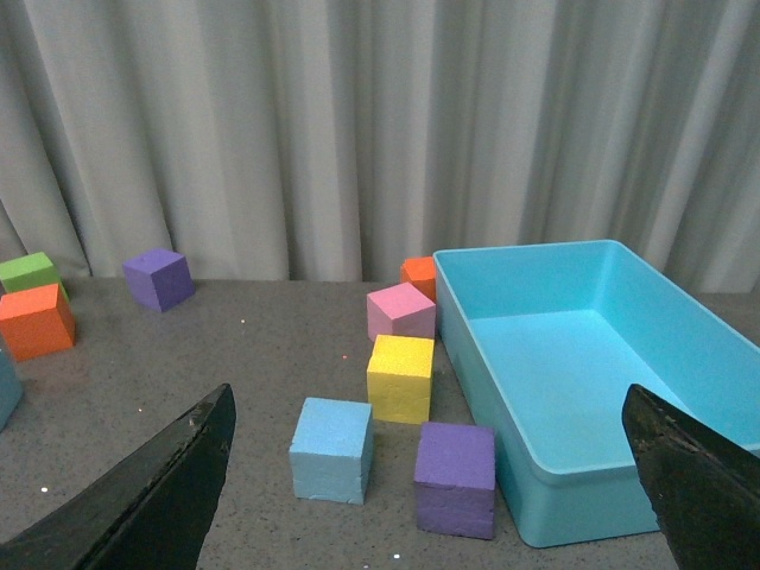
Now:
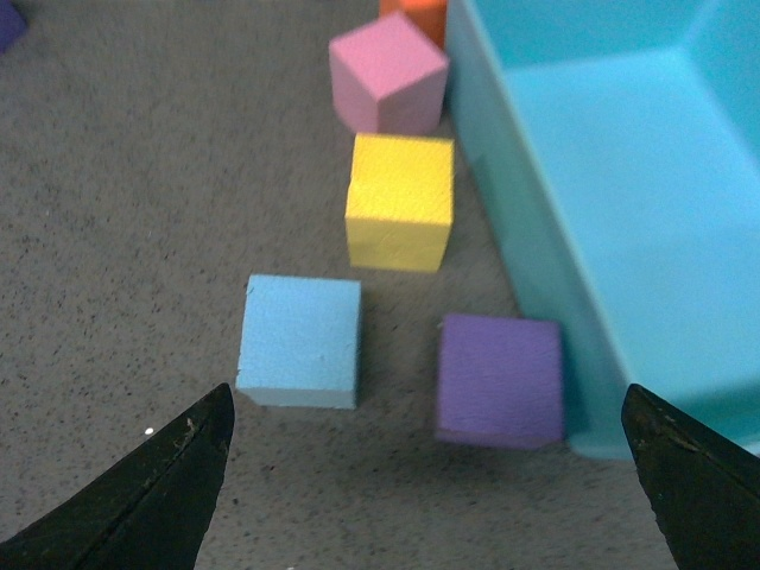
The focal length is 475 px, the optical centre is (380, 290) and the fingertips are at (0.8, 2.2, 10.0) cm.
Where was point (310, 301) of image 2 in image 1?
[340, 411]
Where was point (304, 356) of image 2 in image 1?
[333, 438]
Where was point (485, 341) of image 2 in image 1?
[446, 436]
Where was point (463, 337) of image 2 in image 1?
[433, 434]
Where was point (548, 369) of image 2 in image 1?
[485, 452]
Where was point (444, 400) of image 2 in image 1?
[418, 465]
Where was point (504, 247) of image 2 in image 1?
[472, 409]
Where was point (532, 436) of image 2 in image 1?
[475, 489]
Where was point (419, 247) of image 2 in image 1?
[413, 399]
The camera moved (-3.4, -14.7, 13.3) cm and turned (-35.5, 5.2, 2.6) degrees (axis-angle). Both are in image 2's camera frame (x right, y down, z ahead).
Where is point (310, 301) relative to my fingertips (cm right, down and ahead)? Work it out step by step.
Same point in image 1: (340, 411)
Lens distortion: small
Corrected for the turn = (340, 411) rotated by (35.5, -5.2, -2.6) degrees = (291, 108)
Parallax in y = 108 − 301 = -193 px
Pixels from centre = 108 − 290 = -182 px
Depth = (focal length × move down − pixels from centre × move ahead) / parallax = (475 × (-14.7) − (-182) × 13.3) / (-193) = (-6982.5 − (-2420.6)) / (-193) = -4561.9 / (-193) = 23.6 cm
Right of the camera = (x − centre x) × depth / focal length = (310 − 380) × 23.6 / 475 = -3.5 cm
Down from the camera = (y − centre y) × depth / focal length = (301 − 290) × 23.6 / 475 = 0.5 cm
Offset = (right, down, depth) − fingertips = (-3.5, 0.5, 23.6) − (0.8, 2.2, 10.0) = (-4.3, -1.7, 13.6) cm
Between the fingers? no
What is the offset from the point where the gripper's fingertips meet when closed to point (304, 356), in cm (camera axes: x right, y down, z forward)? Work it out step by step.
Same point in image 1: (333, 438)
Lens distortion: small
Corrected for the turn = (333, 438) rotated by (35.5, -5.2, -2.6) degrees = (287, 137)
Parallax in y = 137 − 356 = -219 px
Pixels from centre = 137 − 290 = -153 px
Depth = (focal length × move down − pixels from centre × move ahead) / parallax = (475 × (-14.7) − (-153) × 13.3) / (-219) = (-6982.5 − (-2034.9)) / (-219) = -4947.6 / (-219) = 22.6 cm
Right of the camera = (x − centre x) × depth / focal length = (304 − 380) × 22.6 / 475 = -3.6 cm
Down from the camera = (y − centre y) × depth / focal length = (356 − 290) × 22.6 / 475 = 3.1 cm
Offset = (right, down, depth) − fingertips = (-3.6, 3.1, 22.6) − (0.8, 2.2, 10.0) = (-4.4, 0.9, 12.6) cm
Between the fingers? no
